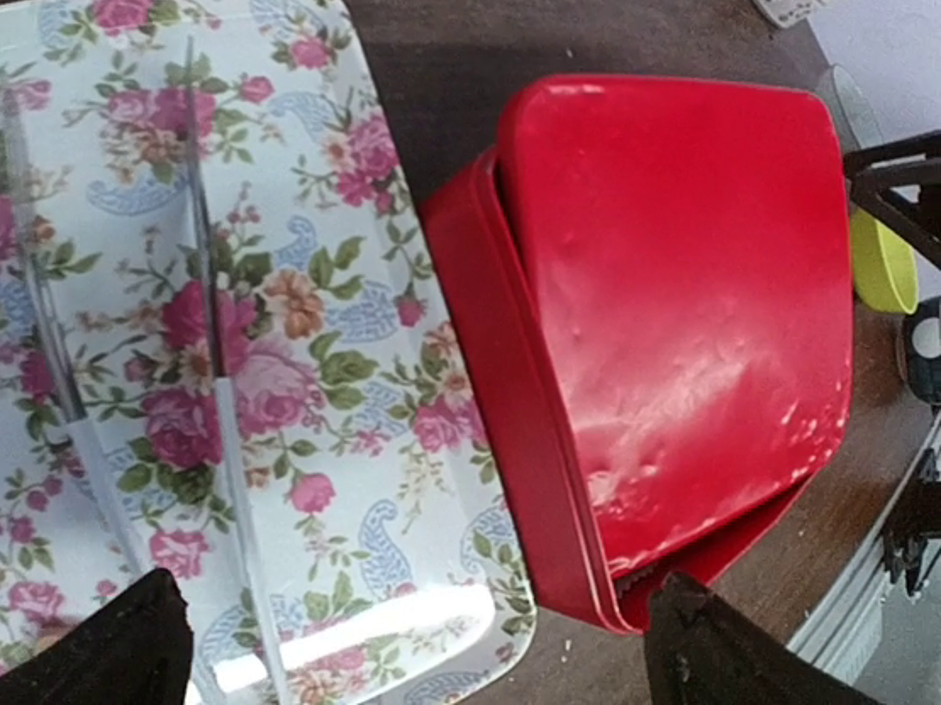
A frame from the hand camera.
**In the camera's view, which direction should the gripper travel to get farther from the red lid, right or left?**
left

**To come at the red lid from its side facing the gripper, should you approach it from its left or right, in the camera's view?**
left

